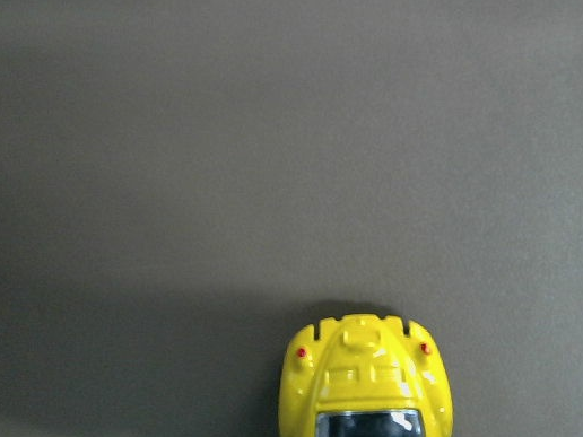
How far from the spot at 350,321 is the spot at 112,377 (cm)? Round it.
8 cm.
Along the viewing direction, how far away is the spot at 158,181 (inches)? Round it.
6 in.
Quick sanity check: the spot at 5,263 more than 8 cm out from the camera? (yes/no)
Yes.
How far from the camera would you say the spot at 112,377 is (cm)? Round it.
16 cm.
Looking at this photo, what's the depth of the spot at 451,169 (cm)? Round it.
15 cm.
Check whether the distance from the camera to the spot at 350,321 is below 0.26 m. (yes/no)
Yes.
